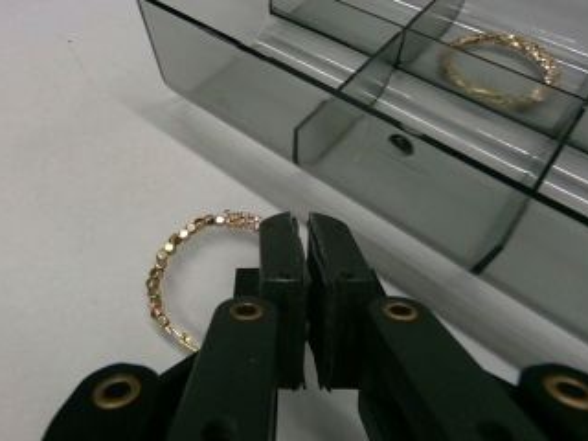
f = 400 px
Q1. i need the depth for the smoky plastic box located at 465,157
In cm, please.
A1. I'd estimate 8.2 centimetres.

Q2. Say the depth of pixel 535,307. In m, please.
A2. Pixel 535,307 sits about 0.102 metres away.

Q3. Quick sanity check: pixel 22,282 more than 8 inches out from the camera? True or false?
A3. false

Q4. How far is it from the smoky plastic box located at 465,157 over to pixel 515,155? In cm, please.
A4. They're about 6.8 centimetres apart.

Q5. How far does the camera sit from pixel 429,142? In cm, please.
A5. Roughly 8.4 centimetres from the viewpoint.

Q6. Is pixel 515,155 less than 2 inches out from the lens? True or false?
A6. false

